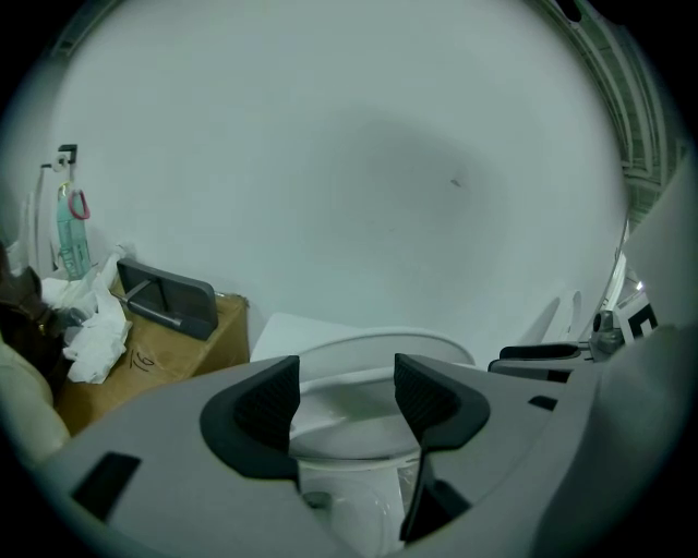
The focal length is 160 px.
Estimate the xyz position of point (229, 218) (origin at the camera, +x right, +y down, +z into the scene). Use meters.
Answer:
(-0.263, -0.129, 0.308)

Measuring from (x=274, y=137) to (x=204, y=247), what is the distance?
30.0 cm

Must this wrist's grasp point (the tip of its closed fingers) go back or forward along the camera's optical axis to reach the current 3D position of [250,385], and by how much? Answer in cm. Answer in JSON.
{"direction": "back", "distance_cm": 5.8}

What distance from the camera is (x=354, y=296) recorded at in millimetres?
392

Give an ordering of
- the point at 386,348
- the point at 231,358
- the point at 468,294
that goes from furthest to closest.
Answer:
the point at 468,294 > the point at 231,358 > the point at 386,348

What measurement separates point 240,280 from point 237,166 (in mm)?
262

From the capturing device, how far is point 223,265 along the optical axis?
347mm

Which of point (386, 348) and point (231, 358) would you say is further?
point (231, 358)

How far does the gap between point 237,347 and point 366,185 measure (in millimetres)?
485

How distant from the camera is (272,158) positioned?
0.271 metres

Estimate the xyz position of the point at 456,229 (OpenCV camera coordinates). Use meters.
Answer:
(0.252, -0.112, 0.341)

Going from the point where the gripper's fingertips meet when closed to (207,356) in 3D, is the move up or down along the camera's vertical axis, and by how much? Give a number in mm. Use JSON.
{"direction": "down", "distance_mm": 94}

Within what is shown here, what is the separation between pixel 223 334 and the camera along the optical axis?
285mm

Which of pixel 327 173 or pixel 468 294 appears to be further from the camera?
pixel 468 294

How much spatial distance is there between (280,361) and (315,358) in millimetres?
86

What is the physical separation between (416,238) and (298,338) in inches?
12.15

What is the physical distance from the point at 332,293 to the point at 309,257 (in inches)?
3.94

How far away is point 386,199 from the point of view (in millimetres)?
313

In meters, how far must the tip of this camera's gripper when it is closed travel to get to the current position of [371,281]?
0.276

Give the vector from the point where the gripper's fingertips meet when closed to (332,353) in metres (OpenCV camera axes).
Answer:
(-0.025, 0.025, 0.048)

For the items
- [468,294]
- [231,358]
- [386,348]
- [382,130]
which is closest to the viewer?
[386,348]

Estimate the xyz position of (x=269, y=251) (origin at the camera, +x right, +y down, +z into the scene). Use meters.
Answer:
(-0.174, -0.057, 0.342)

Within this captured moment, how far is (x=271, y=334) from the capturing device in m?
0.237

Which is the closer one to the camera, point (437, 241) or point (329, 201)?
point (329, 201)

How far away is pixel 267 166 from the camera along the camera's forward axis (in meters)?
0.276

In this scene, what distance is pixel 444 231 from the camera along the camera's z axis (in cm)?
34.2

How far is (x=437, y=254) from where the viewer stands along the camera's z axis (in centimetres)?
36.2
